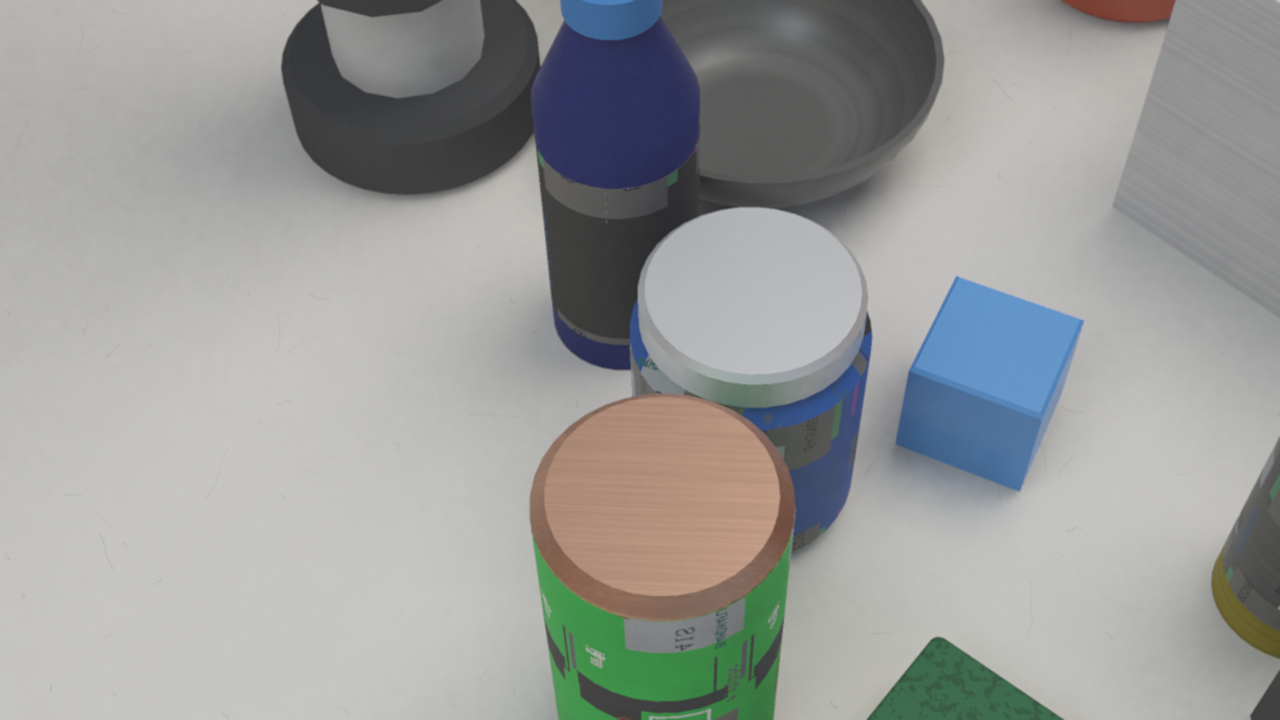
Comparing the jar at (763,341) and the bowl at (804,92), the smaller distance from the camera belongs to the jar.
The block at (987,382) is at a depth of five hundred twelve millimetres.
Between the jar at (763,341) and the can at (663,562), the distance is ninety-two millimetres.
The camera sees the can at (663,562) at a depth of three hundred eighty-six millimetres.
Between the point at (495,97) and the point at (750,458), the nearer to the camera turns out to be the point at (750,458).
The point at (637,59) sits four hundred seventy-four millimetres from the camera.
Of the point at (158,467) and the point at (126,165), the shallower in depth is the point at (158,467).
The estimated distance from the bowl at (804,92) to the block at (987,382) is one hundred eighty-six millimetres.
